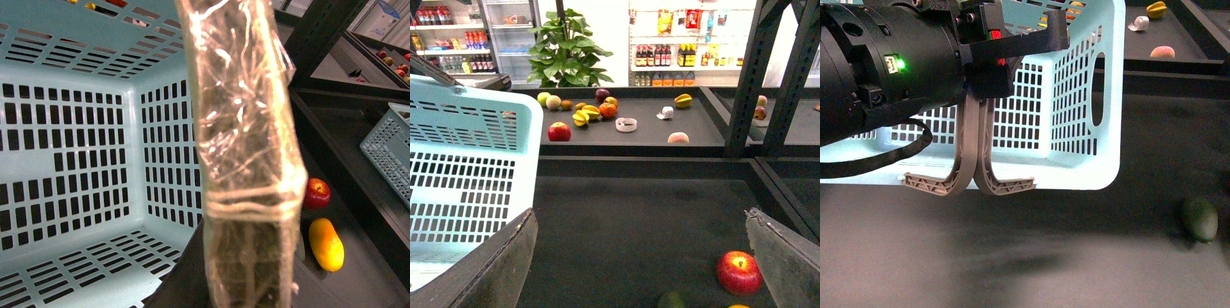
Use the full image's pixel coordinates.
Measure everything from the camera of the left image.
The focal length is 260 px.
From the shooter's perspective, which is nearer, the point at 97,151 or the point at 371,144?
the point at 97,151

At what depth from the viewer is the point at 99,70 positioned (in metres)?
0.29

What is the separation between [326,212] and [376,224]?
13.8 cm

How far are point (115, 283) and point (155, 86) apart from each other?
219mm

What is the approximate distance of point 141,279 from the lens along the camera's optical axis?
0.25m

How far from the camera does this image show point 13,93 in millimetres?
257

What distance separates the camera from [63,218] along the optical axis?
293 millimetres

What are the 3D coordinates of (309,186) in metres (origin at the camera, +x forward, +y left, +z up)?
(0.664, -0.272, -0.075)

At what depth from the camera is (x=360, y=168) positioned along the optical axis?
93.4cm

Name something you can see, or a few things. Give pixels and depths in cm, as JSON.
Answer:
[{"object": "red apple", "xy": [316, 193], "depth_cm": 65.2}, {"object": "orange-yellow mango", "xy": [326, 243], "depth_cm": 58.4}]

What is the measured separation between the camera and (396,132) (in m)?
0.91

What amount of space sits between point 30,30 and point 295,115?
882 millimetres

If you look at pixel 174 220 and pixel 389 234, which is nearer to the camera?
pixel 174 220

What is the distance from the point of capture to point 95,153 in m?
0.32

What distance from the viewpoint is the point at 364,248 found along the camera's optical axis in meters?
0.67

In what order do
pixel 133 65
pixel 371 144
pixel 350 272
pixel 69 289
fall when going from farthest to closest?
pixel 371 144 → pixel 350 272 → pixel 133 65 → pixel 69 289

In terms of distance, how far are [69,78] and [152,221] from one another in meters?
0.20

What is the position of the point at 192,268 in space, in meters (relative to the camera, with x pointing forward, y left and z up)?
(0.063, 0.003, -0.028)
